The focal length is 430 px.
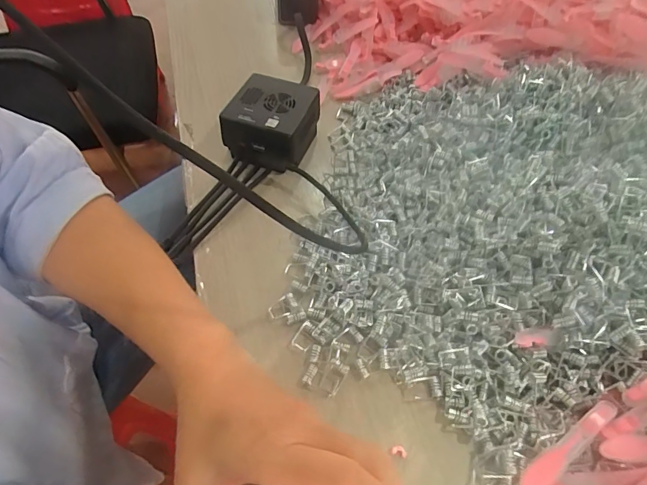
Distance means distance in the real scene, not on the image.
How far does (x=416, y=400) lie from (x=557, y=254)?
0.150m

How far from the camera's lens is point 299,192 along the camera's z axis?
401 mm

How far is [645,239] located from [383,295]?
0.190 meters

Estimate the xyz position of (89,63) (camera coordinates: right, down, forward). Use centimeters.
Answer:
(-70.8, -54.3, 128.8)

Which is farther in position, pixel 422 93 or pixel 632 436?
pixel 422 93

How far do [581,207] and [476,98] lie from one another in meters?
0.157

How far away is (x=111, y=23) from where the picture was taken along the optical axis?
1267 millimetres

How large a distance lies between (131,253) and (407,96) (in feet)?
1.086

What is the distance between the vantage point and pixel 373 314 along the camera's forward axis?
1.034ft

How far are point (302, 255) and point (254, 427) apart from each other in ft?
0.537

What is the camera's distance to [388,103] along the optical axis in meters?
0.470

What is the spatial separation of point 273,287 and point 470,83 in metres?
0.287

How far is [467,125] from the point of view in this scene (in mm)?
396

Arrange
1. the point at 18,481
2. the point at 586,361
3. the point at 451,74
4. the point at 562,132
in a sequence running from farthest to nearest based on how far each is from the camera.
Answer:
the point at 451,74, the point at 562,132, the point at 586,361, the point at 18,481

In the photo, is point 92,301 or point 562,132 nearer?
point 92,301

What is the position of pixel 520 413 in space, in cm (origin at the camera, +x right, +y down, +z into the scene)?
(13.0, 11.3, 28.0)

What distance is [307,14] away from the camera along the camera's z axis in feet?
1.787

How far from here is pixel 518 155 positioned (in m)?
0.369

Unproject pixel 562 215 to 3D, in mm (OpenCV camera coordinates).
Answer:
(179, -20, 319)

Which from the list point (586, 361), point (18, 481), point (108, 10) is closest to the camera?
point (18, 481)

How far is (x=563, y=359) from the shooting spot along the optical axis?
0.975ft

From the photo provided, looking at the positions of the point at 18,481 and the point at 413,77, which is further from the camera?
the point at 413,77

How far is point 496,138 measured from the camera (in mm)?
383
